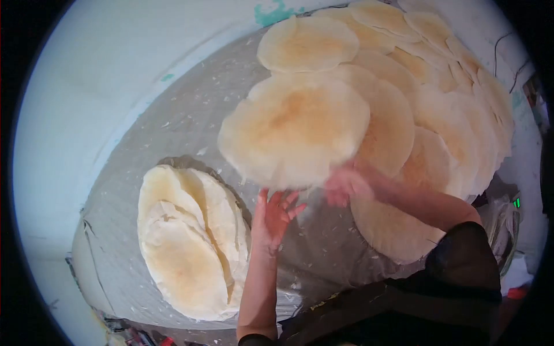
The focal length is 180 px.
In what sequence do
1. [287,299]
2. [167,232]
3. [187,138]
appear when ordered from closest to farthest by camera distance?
[287,299], [167,232], [187,138]

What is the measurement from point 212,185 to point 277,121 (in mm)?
243

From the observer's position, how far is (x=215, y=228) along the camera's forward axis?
0.436 metres

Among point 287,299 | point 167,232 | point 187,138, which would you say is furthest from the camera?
point 187,138

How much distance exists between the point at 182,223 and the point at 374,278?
552 mm

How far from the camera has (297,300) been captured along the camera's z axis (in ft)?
1.260

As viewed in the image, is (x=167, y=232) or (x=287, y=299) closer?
(x=287, y=299)

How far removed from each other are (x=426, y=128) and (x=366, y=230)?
1.101 feet

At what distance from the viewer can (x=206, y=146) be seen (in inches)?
20.09

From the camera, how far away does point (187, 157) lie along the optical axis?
0.519m

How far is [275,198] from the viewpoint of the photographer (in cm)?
37.3

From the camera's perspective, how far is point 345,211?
1.339ft

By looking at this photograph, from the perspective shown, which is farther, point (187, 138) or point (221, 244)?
point (187, 138)

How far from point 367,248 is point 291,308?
26.4 centimetres

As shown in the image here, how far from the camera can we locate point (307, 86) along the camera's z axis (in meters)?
0.449

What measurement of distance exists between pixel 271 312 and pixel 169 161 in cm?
55.5

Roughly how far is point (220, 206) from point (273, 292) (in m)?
0.253

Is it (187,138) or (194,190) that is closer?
(194,190)

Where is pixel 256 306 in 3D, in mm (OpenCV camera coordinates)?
(-52, 253, 266)

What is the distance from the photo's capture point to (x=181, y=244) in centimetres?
43.1

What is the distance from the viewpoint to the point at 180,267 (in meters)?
0.423

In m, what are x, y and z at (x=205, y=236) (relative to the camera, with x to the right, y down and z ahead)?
(-0.212, 0.171, 0.422)

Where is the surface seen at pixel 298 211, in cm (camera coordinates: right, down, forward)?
(3.0, 8.2, 37.1)
